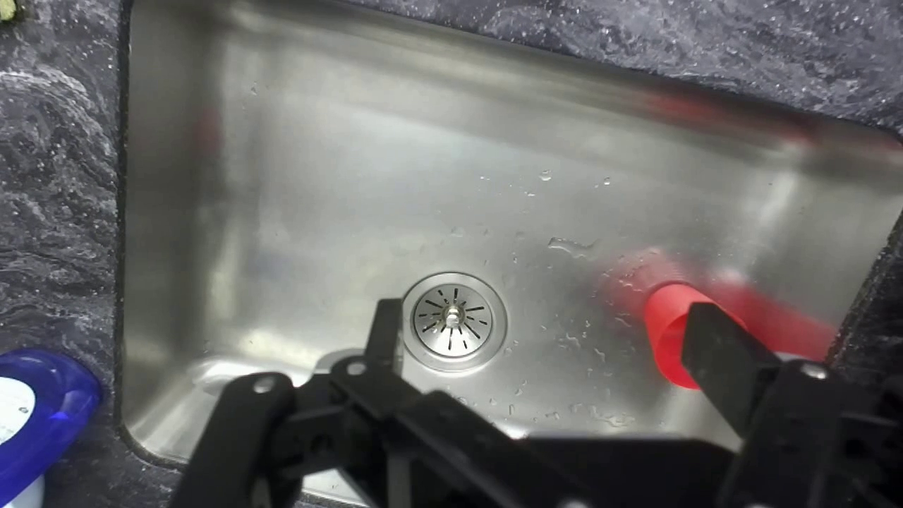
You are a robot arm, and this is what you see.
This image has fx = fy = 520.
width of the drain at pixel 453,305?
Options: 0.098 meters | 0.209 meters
0.098 meters
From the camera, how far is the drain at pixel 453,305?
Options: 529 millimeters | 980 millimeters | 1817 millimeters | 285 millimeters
529 millimeters
